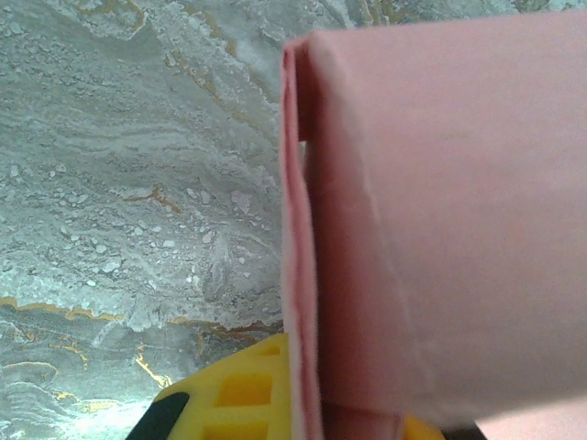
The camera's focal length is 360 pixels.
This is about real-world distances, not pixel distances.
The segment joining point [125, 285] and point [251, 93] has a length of 9 cm.
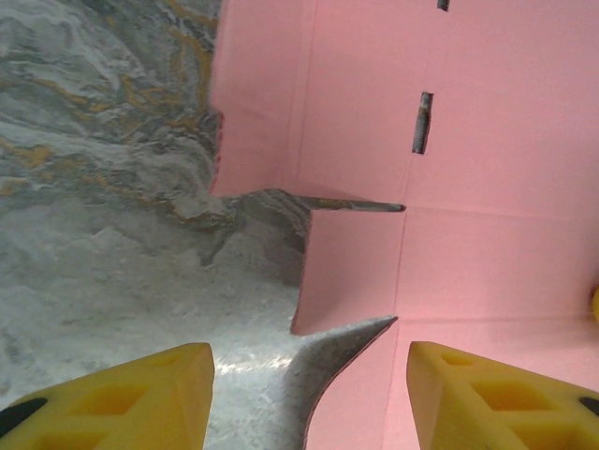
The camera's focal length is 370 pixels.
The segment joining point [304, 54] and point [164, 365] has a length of 9 cm.
